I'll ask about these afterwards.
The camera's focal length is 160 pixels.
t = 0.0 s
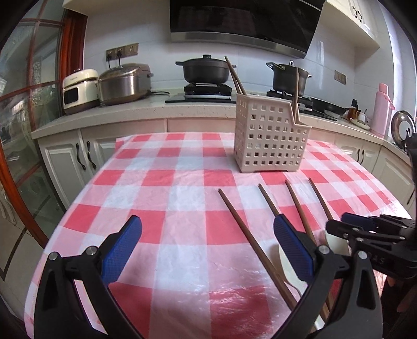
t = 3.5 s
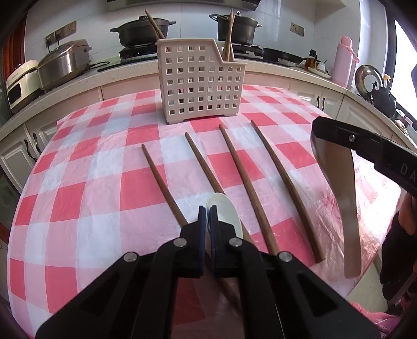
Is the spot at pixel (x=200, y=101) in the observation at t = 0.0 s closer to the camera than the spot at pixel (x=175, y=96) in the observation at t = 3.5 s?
no

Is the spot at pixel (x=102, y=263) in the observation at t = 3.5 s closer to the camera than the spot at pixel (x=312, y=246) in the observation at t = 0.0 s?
no

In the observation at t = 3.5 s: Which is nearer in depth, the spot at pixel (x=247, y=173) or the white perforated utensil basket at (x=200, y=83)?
spot at pixel (x=247, y=173)

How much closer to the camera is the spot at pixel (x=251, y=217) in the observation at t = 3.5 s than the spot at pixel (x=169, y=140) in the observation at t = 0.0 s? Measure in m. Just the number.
0.32

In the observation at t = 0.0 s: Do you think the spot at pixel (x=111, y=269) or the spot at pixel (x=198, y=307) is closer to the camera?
spot at pixel (x=111, y=269)

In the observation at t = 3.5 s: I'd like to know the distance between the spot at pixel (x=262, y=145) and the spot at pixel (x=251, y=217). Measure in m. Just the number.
0.13

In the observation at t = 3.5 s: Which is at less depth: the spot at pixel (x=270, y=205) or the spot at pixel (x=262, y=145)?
spot at pixel (x=270, y=205)

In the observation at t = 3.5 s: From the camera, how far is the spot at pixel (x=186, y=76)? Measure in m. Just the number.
0.22

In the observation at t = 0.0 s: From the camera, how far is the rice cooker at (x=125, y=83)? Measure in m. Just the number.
0.60

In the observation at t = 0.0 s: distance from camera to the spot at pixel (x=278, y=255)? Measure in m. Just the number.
0.16

